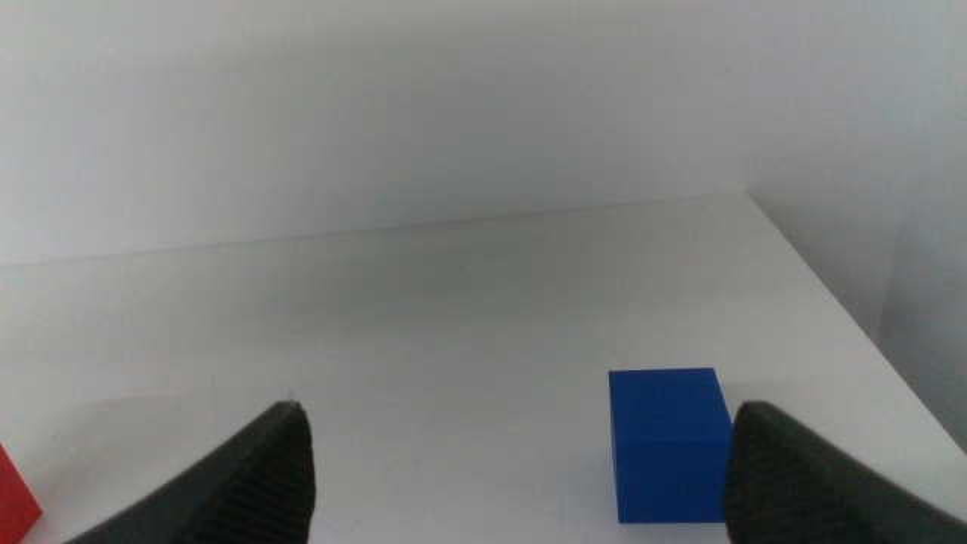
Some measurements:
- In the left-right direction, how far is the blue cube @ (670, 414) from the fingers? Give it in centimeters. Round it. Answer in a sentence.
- The lateral shift required before the jaws line up with the blue cube @ (670, 414) is 7 cm right.
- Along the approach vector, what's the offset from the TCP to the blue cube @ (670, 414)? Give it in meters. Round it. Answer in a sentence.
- The approach depth from the fingertips to the blue cube @ (670, 414) is about 0.16 m.
